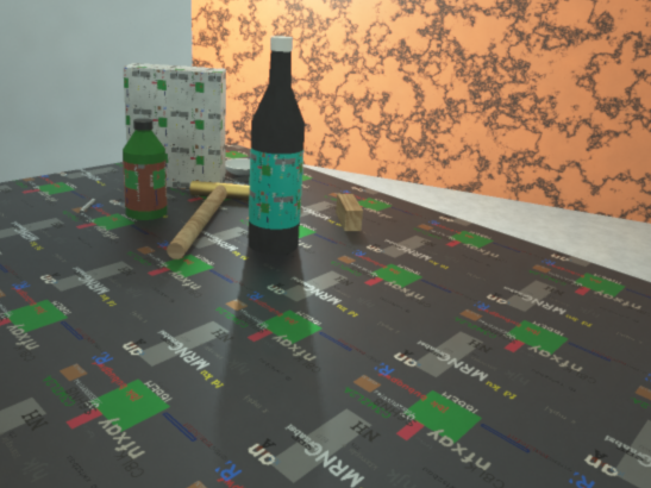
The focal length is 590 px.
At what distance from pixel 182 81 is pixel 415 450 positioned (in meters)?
0.755

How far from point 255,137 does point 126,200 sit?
0.897 feet

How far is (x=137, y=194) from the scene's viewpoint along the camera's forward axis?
92.8cm

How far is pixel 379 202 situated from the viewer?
1.099 m

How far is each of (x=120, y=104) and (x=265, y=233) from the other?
0.737 meters

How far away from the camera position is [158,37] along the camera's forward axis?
139.3cm

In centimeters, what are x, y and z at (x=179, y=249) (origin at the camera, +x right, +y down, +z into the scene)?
(-20.2, 0.7, 81.6)

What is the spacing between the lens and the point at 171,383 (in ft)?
1.892

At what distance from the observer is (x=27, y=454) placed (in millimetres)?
483

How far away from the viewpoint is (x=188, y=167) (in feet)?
3.555

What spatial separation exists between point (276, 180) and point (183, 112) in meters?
0.328

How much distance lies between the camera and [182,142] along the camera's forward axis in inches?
41.91

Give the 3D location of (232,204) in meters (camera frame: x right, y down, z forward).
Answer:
(-0.164, -0.071, 1.041)

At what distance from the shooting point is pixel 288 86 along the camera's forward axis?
2.594 feet

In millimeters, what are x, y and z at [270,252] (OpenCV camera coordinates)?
(-80, 12, 859)

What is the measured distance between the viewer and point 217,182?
109.6cm
